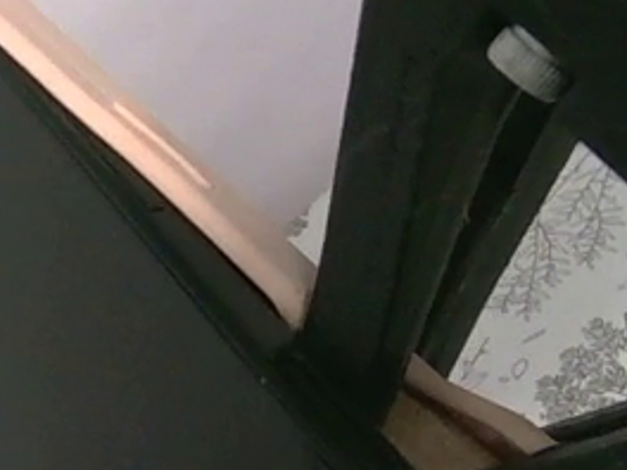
[request] Would you say the point at (464,316) lies more than 100 mm from where the camera is? Write 1 for yes and 0 for no.
[reply] 1
[request] What's the camera's distance to the point at (340,309)? Roughly is fine.
[reply] Around 107 mm.
[request] Please identify which of the point at (283,27) and the point at (20,326) is nearest the camera.
[reply] The point at (20,326).
[request] Please tell me whether the point at (155,437) or the point at (575,183) is farther from the camera.
[reply] The point at (575,183).
[request] distance from camera to the point at (96,274)? Roughly is fine.
[reply] Around 123 mm.
[request] How far does the point at (283,27) sit from the point at (575,183)? Roughly is fine.
[reply] Around 137 mm.
[request] Give the 3D distance separating the point at (155,437) and the point at (20,326). Roughly is fine.
[reply] Around 28 mm.
